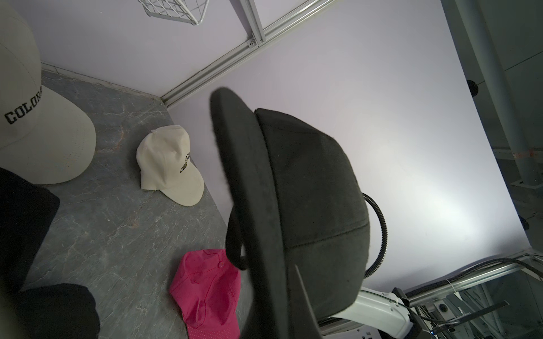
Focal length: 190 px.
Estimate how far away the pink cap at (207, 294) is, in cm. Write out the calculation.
True span ≈ 15.3 cm
Opposite edges: (170, 294), (239, 294)
Span in the image = 239 - 170 = 69 px
Depth = focal length × true span / span in the image = 190 × 15.3 / 69 = 42.1 cm
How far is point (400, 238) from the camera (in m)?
0.70
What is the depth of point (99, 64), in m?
0.42
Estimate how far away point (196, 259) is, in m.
0.44
